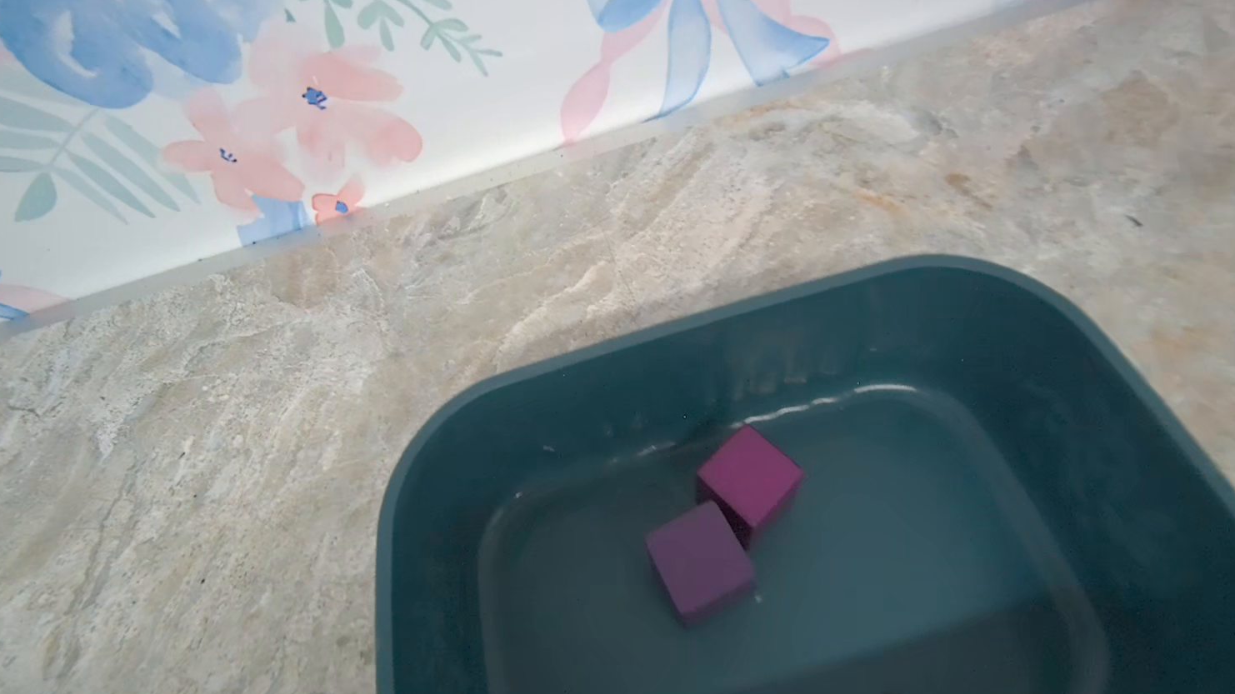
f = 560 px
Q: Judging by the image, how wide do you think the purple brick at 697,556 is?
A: ~0.03 m
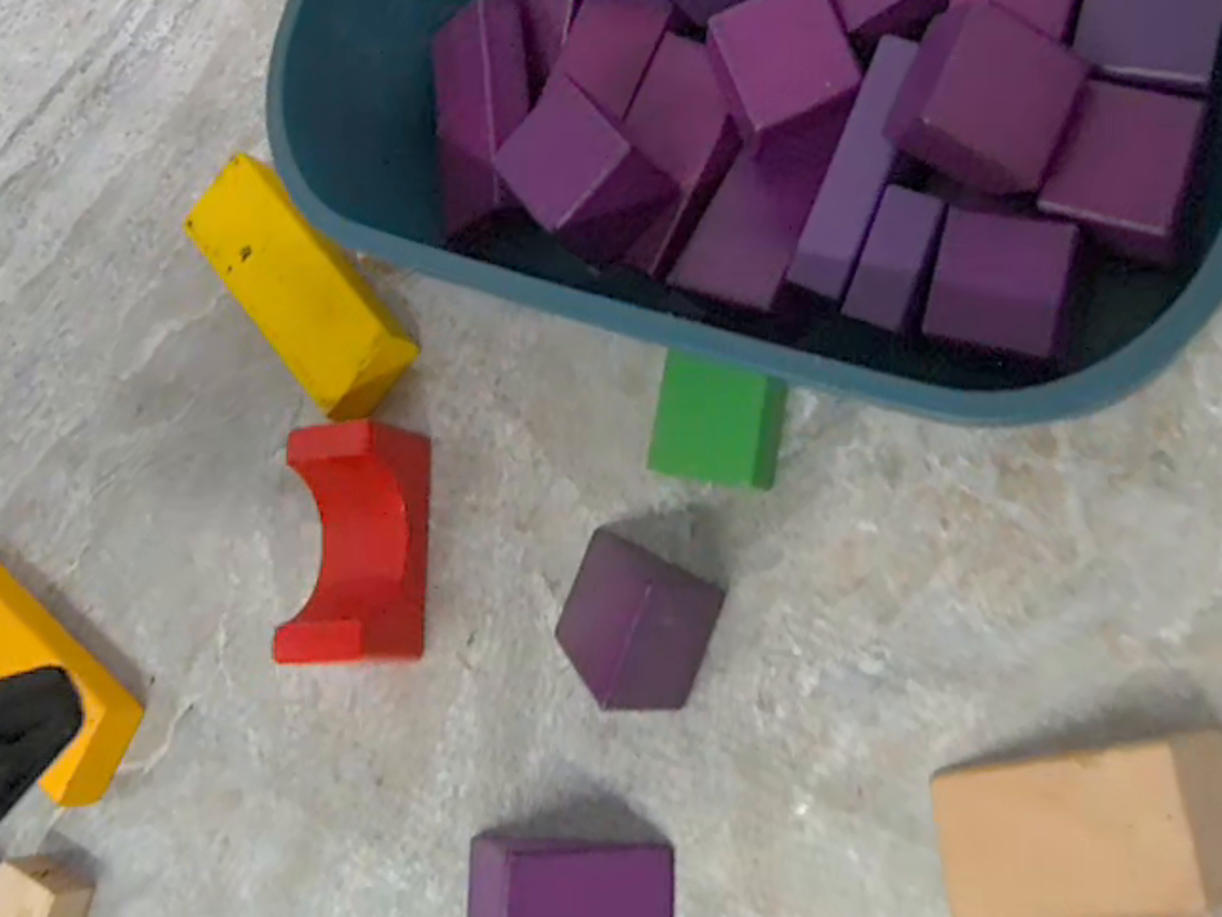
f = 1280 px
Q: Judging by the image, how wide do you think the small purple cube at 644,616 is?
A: ~0.04 m
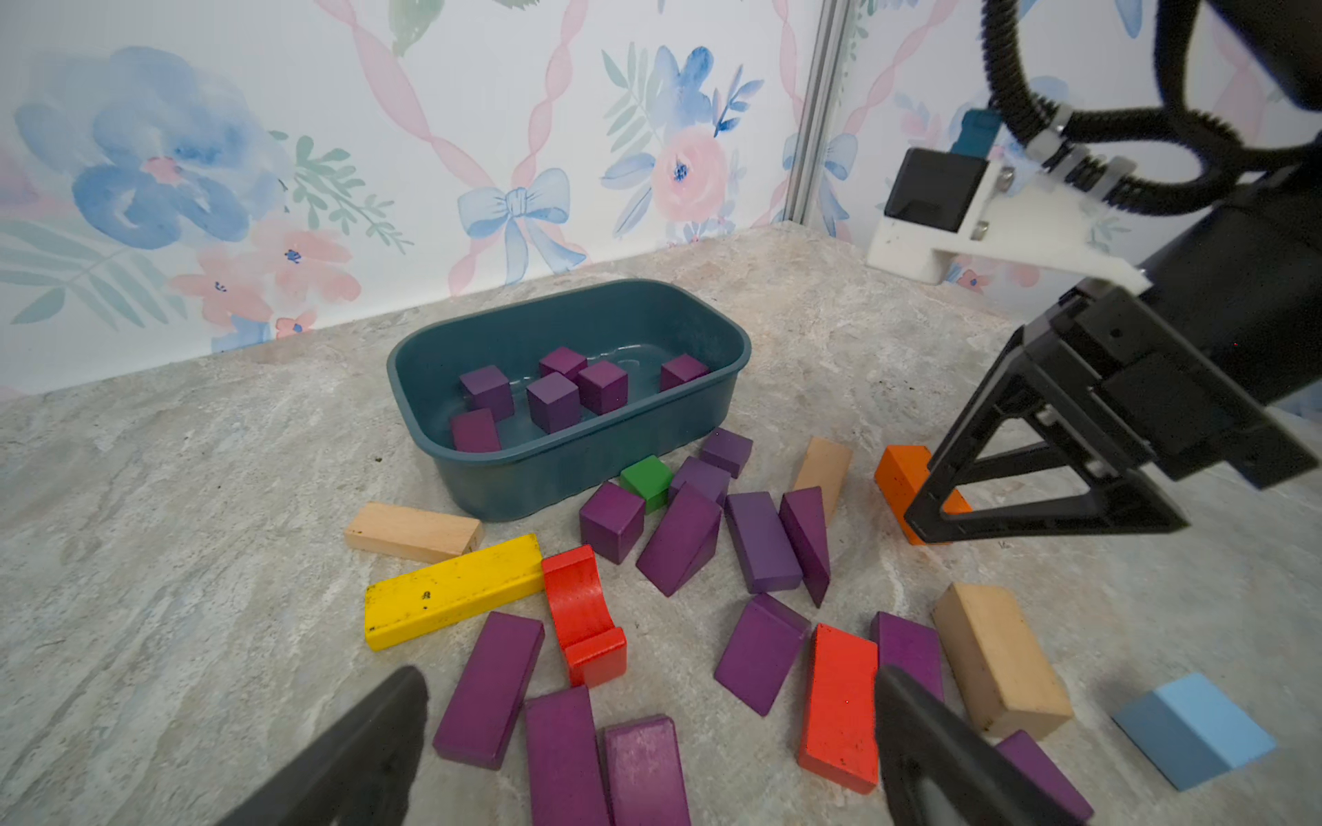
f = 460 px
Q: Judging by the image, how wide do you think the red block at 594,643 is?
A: ~0.03 m
